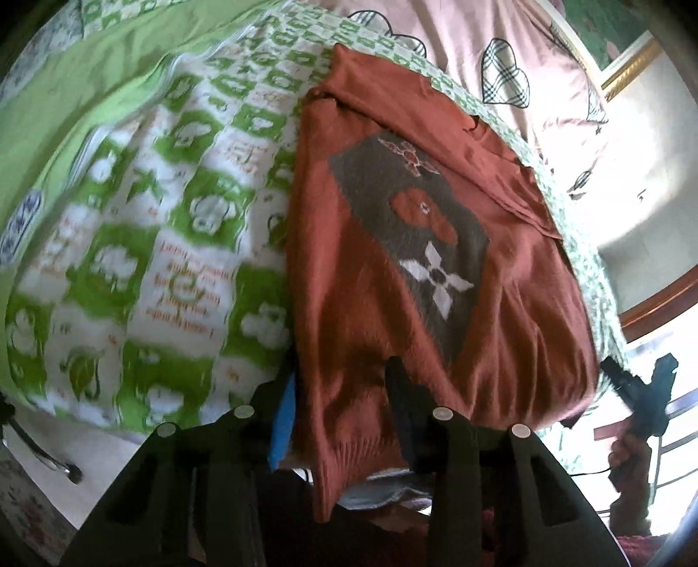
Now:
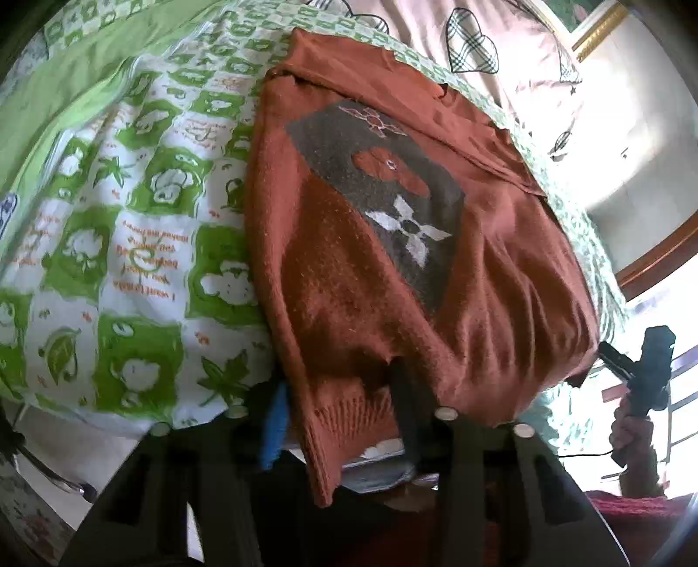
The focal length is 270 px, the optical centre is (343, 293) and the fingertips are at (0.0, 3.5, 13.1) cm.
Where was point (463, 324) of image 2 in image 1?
[475, 374]
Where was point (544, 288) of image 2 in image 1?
[551, 336]
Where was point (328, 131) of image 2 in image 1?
[368, 169]
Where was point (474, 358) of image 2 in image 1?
[480, 405]
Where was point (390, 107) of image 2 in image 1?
[425, 141]
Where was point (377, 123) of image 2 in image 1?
[413, 159]
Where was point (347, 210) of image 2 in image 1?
[384, 260]
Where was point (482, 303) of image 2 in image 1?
[494, 353]
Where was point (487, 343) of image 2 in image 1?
[493, 391]
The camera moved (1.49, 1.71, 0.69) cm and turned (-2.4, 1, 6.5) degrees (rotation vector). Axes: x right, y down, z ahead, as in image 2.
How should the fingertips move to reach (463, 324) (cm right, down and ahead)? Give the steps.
In image 1: (475, 374)
Lens distortion: too large to triangulate
Estimated depth ≈ 14.3 cm
Right of the camera ≈ 6.9 cm
Down from the camera ≈ 1.8 cm
Offset = (right, down, depth) - fingertips = (6.9, 1.8, 14.3) - (0.0, 3.5, 13.1) = (6.9, -1.7, 1.2) cm
Between the fingers? no
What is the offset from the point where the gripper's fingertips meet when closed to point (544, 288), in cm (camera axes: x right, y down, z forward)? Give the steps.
In image 1: (551, 336)
Lens distortion: too large to triangulate
Estimated depth ≈ 23.7 cm
Right of the camera ≈ 22.1 cm
Down from the camera ≈ -0.5 cm
Offset = (right, down, depth) - fingertips = (22.1, -0.5, 23.7) - (0.0, 3.5, 13.1) = (22.1, -4.0, 10.6) cm
Between the fingers? no
